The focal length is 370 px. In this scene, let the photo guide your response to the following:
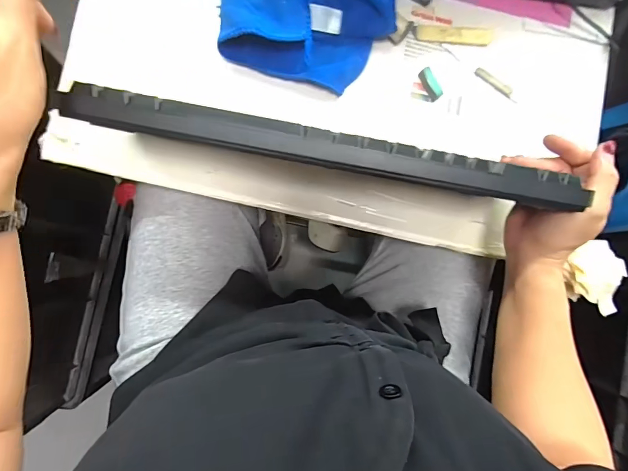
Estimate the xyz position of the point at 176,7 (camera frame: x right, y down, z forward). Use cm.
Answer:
(-16.0, -26.6, 43.1)

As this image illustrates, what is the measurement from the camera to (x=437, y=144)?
45.0 centimetres

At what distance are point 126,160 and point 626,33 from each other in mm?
1102

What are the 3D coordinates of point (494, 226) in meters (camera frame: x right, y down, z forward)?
(0.214, -0.011, 0.440)

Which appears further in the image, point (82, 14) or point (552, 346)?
point (82, 14)

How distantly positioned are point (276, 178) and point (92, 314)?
0.513 m

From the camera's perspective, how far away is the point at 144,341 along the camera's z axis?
1.433 feet

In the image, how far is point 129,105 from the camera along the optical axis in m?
0.294

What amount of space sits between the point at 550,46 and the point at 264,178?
394 mm

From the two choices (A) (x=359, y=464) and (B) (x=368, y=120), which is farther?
(B) (x=368, y=120)

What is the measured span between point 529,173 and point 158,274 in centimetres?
40.5

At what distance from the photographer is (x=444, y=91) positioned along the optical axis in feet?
1.503

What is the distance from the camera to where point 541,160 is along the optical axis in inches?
14.24

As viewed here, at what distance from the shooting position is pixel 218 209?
1.532 feet

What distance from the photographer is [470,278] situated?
47.9 centimetres

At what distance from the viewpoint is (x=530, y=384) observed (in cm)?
35.2

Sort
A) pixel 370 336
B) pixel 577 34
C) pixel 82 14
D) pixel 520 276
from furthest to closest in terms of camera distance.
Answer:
pixel 577 34 > pixel 82 14 > pixel 520 276 > pixel 370 336

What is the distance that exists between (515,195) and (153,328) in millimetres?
409

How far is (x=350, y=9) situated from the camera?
41.3 cm

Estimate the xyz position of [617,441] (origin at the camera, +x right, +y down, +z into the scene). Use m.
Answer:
(0.353, 0.239, 0.430)

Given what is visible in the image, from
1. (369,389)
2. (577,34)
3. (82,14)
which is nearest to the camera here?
(369,389)

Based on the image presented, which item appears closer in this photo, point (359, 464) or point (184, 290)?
point (359, 464)

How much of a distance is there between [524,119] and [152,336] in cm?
51.1
